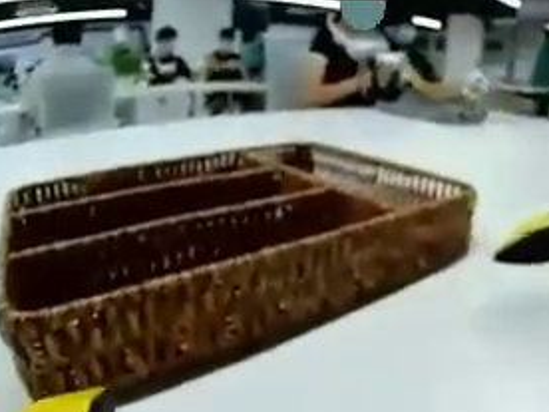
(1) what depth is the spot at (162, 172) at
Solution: Roughly 41.4 centimeters from the viewpoint.
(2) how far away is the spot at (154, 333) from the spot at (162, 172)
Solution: They're about 25.3 centimeters apart.
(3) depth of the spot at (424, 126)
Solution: About 105.5 centimeters from the camera.
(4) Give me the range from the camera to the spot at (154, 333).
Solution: Roughly 18.6 centimeters from the viewpoint.
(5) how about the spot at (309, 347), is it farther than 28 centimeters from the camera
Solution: no
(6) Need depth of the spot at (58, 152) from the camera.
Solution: 76.2 centimeters, roughly.
